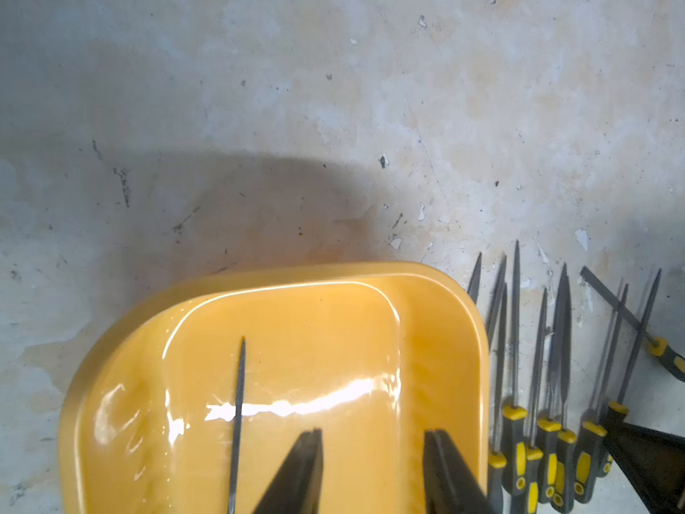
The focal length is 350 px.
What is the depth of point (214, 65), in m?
0.174
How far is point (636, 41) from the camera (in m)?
0.277
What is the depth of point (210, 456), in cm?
18.6
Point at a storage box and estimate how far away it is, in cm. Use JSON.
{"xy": [328, 315], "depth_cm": 20.3}
